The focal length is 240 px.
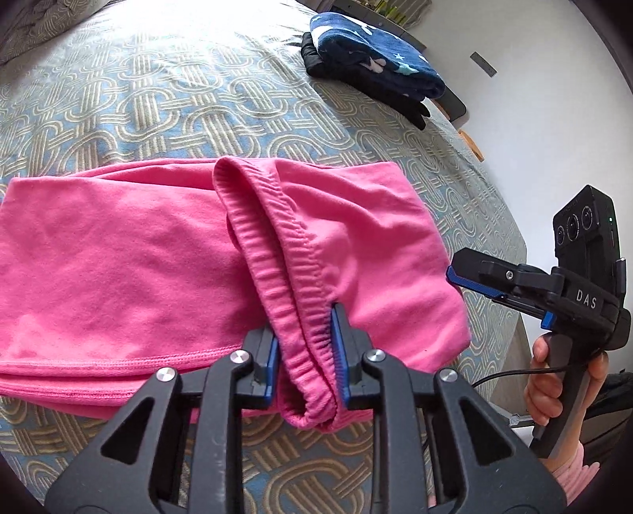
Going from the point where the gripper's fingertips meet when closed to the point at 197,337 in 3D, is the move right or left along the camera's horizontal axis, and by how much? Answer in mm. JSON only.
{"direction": "left", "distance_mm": 57}

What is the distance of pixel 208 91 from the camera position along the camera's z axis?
0.211 meters

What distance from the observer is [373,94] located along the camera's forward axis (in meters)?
0.364

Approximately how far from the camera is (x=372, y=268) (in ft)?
0.531

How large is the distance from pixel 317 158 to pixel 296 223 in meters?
0.136

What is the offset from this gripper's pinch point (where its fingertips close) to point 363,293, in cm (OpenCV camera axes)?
(3.7, -0.7, 2.1)

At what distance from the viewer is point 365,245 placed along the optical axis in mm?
162

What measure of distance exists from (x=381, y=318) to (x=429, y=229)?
0.348ft

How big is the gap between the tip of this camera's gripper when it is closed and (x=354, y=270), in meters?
0.044

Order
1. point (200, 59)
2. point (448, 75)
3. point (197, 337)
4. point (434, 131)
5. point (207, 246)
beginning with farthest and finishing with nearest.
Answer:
1. point (448, 75)
2. point (434, 131)
3. point (200, 59)
4. point (207, 246)
5. point (197, 337)

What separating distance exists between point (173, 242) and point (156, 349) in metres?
0.062

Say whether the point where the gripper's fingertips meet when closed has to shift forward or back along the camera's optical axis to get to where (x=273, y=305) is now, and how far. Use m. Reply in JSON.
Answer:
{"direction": "back", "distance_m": 0.026}

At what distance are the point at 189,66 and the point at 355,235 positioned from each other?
296 millimetres

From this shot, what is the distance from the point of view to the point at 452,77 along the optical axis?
140.5cm

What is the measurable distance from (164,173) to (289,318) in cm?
13.0

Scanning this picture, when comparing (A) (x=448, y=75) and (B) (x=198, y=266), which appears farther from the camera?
(A) (x=448, y=75)

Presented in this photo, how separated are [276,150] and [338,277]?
0.468 ft

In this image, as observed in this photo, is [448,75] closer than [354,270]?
No

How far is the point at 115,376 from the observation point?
8.2 centimetres

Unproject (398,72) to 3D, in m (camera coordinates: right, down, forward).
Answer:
(0.164, -0.318, 0.324)

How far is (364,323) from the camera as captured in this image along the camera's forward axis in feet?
0.462

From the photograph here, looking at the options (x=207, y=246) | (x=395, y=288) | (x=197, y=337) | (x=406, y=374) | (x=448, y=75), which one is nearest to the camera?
(x=406, y=374)

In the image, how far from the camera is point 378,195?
0.188m

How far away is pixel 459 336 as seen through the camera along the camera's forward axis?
0.156 metres

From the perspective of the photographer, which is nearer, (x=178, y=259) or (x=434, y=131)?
(x=178, y=259)

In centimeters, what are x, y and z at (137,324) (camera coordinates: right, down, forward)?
(-8.9, 3.9, 10.2)

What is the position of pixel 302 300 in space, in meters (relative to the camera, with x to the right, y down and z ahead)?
(-0.001, 0.022, 0.108)
